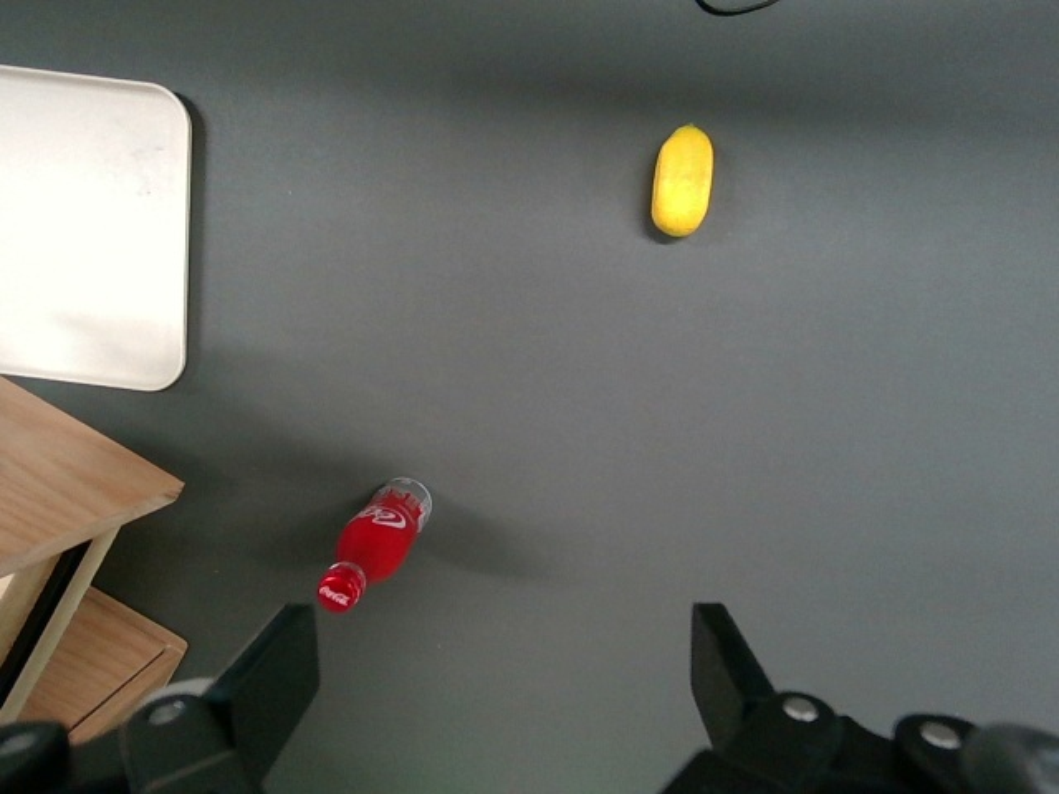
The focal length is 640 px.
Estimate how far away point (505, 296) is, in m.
0.575
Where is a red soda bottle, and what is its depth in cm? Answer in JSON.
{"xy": [378, 540], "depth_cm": 47.9}
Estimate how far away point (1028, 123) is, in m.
0.547
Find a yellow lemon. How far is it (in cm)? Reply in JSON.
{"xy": [682, 182], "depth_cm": 51.0}
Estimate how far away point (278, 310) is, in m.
0.579
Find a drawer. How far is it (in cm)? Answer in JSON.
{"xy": [68, 480], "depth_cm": 36.5}
